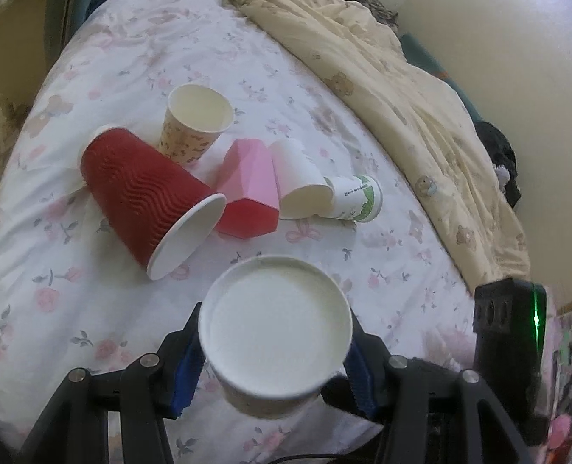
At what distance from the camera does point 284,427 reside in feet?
0.616

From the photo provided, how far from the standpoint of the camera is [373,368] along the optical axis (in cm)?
7.1

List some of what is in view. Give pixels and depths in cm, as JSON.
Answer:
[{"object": "white floral sheet", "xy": [399, 277], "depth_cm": 37.8}, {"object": "paper cup", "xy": [276, 332], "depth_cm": 7.9}, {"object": "pink faceted cup", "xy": [250, 184], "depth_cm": 22.7}, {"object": "beige quilt", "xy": [399, 78], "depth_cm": 72.8}, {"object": "red ribbed cup", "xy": [140, 193], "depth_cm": 15.4}, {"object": "patterned beige cup", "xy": [195, 120], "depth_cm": 21.0}]

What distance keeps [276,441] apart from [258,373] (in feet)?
0.584

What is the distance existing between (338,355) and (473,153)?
86.5 cm

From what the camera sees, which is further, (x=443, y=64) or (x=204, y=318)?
(x=443, y=64)

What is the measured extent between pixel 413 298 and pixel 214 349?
0.380m

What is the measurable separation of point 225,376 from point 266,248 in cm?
21.3

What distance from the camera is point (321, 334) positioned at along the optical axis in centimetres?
8.1

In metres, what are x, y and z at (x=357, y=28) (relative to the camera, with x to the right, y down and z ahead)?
(0.307, -0.845, 0.809)

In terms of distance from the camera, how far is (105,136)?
16.5 cm

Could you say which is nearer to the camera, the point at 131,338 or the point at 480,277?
the point at 131,338

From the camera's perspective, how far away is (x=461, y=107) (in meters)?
0.755

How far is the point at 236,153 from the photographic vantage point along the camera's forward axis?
0.255 metres

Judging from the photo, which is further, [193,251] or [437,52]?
[437,52]

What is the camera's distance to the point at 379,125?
19.43 inches

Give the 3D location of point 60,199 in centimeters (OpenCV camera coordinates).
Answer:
(-19.4, -3.2, 16.3)

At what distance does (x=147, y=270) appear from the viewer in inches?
6.28
